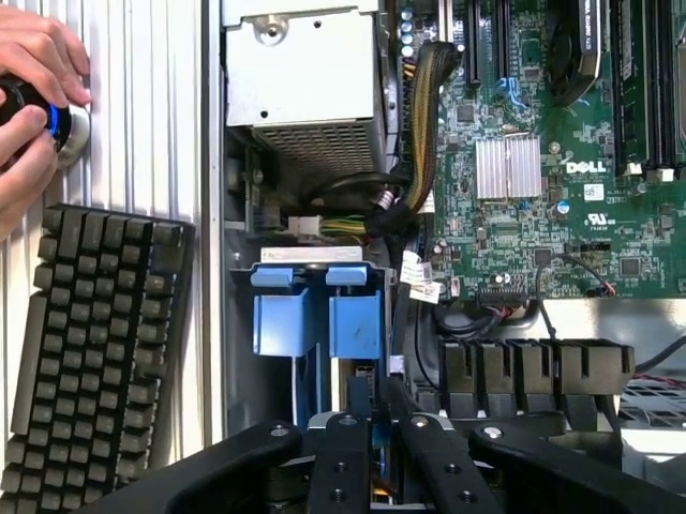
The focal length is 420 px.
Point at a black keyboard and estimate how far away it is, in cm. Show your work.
Location: (105, 320)
Endpoints: (22, 356), (170, 380)
Span in the image = sqrt((170 - 22)^2 + (380 - 356)^2) = 150 px
True span ≈ 12.4 cm
Distance = focal length * true span / span in the image = 420 * 12.4 / 150 = 34.7 cm
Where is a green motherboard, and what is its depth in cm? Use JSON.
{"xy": [623, 224], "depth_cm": 29.5}
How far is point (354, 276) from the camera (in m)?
0.176
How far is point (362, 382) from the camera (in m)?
0.179
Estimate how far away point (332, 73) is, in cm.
17.4
